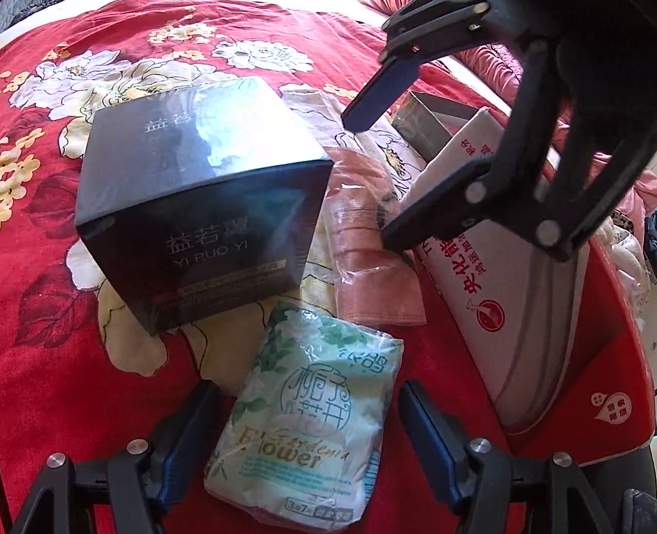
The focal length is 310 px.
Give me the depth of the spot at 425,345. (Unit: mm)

141mm

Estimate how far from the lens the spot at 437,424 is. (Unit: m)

0.080m

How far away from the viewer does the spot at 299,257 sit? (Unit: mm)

121mm

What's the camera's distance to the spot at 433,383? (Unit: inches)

5.2in

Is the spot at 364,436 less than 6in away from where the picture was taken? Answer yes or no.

yes

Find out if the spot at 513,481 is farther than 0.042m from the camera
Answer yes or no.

yes

